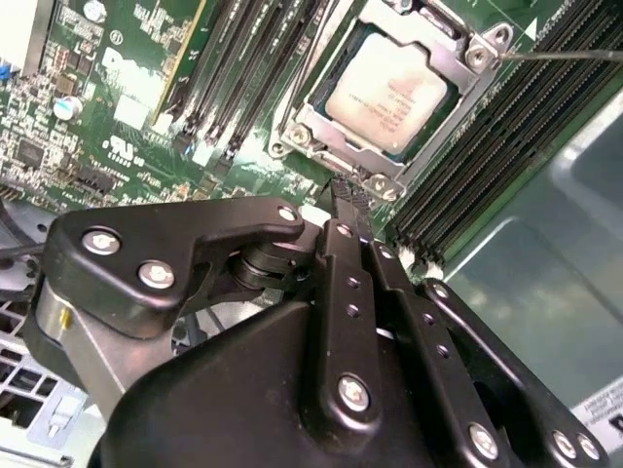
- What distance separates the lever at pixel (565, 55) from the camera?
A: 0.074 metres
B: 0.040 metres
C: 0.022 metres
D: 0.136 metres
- D
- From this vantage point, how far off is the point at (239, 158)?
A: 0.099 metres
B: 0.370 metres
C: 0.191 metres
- C
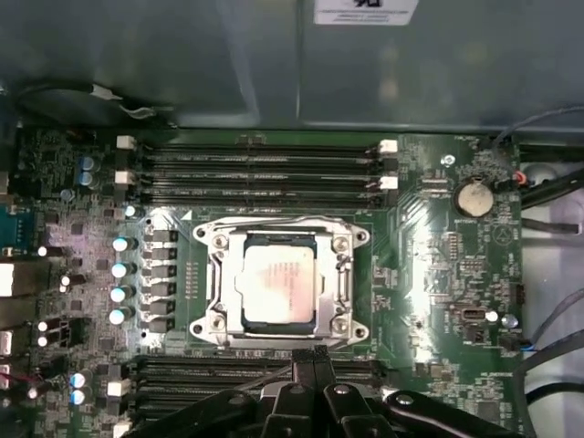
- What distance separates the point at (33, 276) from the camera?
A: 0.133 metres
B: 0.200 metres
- B
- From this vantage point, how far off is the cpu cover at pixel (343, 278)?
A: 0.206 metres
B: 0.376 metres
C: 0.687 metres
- A
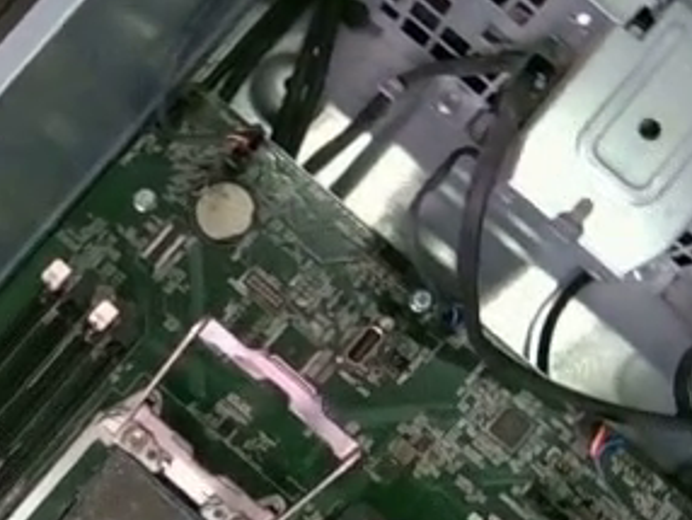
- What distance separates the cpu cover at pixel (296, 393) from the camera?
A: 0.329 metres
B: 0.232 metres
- A
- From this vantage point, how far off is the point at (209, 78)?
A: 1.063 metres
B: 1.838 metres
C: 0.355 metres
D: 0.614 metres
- C
